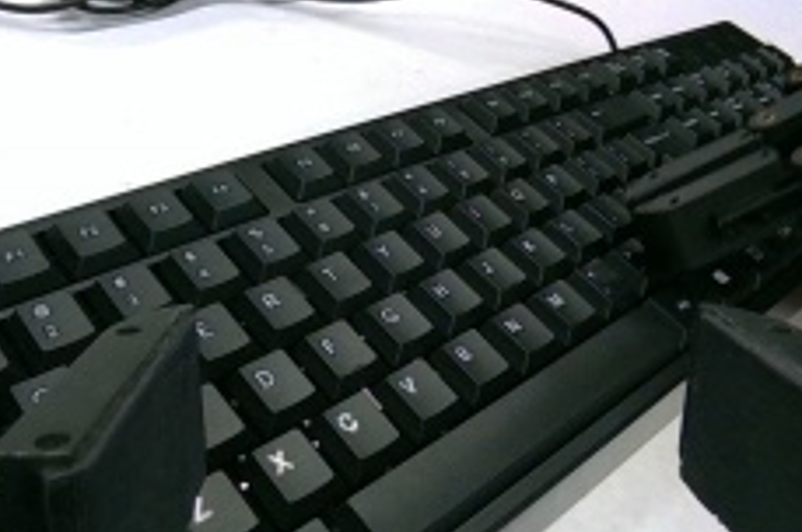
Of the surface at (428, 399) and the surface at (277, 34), the surface at (428, 399) is higher.
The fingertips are 3.0 in off the table.
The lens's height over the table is 6.3 in.
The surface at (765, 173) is 2.4 in above the table.
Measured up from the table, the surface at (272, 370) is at 0.8 in.
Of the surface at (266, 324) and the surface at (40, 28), the surface at (40, 28) is lower.
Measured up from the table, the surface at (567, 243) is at 0.8 in.
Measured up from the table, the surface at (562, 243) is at 0.8 in.
